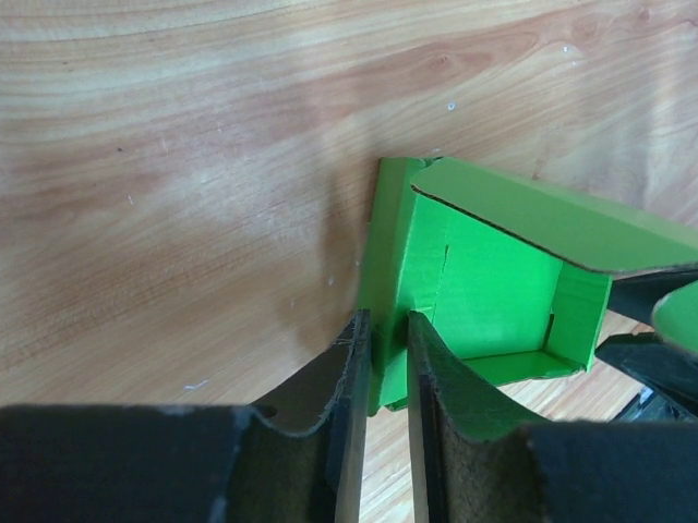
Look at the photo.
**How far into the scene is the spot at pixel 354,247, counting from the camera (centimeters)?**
16.2 centimeters

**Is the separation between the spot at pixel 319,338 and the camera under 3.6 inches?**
no

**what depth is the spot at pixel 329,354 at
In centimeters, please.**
10.5 centimeters

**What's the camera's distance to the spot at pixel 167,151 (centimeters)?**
12.3 centimeters

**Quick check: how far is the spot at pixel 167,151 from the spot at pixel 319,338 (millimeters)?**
76 millimeters

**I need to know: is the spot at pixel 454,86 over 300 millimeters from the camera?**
no

